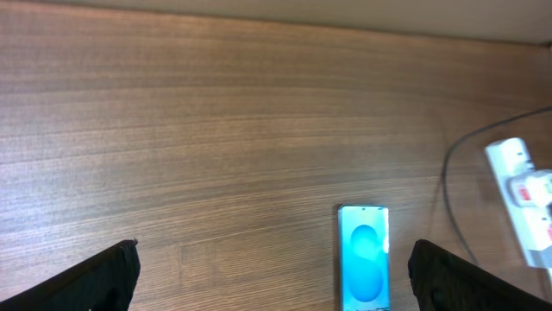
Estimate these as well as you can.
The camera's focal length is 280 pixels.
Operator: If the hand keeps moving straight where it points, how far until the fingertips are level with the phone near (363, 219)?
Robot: 22.5 cm
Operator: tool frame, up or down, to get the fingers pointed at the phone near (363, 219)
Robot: down
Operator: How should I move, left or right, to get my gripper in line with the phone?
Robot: right
